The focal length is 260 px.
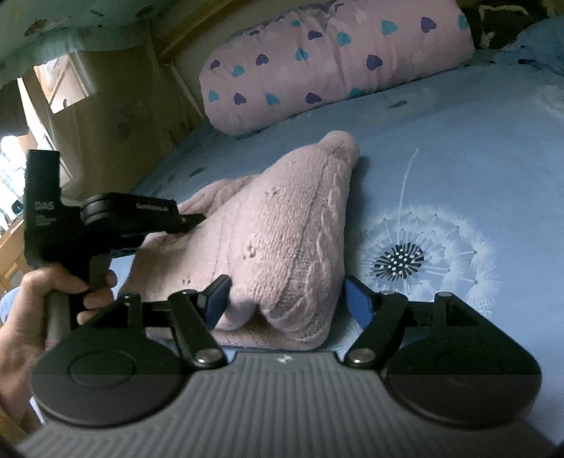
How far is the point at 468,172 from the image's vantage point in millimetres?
202

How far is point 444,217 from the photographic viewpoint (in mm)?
181

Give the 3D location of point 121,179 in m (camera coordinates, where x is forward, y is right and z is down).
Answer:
(0.974, -0.716, -0.160)

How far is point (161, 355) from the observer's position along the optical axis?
52 mm

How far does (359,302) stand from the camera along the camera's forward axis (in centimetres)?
10.5

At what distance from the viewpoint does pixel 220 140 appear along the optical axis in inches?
42.66

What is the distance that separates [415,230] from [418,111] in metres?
0.302

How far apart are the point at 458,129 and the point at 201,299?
1.113 ft

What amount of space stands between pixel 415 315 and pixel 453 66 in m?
0.701

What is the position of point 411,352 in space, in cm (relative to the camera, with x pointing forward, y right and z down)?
(5.2, 3.1, 3.3)

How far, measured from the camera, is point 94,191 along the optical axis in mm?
837

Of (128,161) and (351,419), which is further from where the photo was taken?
(128,161)

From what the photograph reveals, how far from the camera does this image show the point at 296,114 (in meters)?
0.739

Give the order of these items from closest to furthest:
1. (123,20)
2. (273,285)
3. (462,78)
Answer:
1. (273,285)
2. (462,78)
3. (123,20)

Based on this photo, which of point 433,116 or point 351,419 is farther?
point 433,116

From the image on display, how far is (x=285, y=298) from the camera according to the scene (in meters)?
0.117

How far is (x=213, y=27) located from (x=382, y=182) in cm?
139.7

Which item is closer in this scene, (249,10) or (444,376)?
(444,376)

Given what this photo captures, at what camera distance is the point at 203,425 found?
0.112 feet

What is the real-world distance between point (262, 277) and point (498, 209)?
0.179 m

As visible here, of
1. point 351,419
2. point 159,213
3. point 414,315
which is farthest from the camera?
point 159,213

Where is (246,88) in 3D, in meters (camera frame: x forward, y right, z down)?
(0.706, -0.117, -0.376)

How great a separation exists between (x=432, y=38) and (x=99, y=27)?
1394mm
